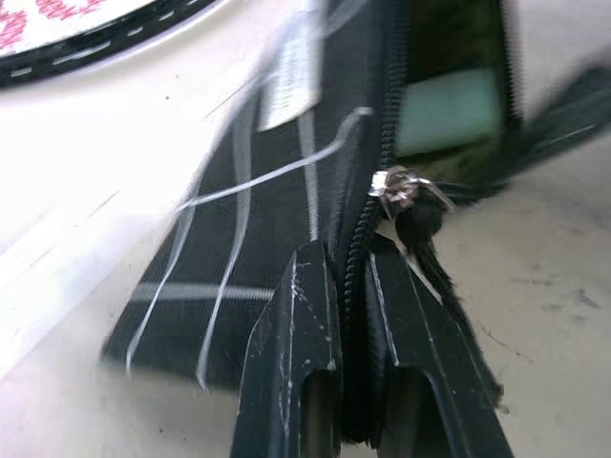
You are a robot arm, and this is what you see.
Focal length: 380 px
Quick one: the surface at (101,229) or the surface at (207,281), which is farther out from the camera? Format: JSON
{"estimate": "surface at (101,229)"}
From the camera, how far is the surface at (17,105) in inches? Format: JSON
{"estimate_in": 10.7}
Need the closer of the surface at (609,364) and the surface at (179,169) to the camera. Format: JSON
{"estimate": "surface at (609,364)"}
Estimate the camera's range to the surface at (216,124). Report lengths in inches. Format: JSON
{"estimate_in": 8.8}
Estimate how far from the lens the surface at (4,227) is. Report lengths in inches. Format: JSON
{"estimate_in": 7.8}
